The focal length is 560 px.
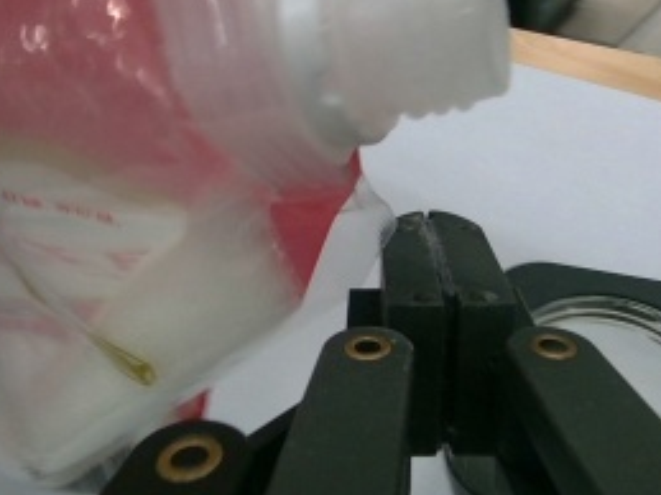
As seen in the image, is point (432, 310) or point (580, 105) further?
point (580, 105)

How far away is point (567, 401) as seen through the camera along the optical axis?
5.9 cm

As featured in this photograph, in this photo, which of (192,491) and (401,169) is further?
(401,169)

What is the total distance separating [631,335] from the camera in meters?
0.151

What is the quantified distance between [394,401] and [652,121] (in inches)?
13.02

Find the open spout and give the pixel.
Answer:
(404, 29)

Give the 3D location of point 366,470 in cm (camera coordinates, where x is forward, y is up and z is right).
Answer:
(5.2, -2.1, 0.3)

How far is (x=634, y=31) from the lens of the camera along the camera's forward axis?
164.4cm

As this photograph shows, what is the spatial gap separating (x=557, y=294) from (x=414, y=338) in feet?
0.292

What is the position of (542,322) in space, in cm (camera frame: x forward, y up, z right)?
(15.3, -2.1, 6.0)

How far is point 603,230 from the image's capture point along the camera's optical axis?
0.268 m

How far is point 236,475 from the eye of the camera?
0.180 feet

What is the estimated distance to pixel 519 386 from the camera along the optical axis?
0.219 ft

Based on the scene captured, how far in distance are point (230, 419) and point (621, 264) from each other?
0.191m

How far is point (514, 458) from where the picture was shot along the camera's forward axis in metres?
0.071

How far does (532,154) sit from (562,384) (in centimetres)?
28.0

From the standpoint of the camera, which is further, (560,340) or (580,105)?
(580,105)

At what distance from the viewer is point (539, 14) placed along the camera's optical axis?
151.1 centimetres
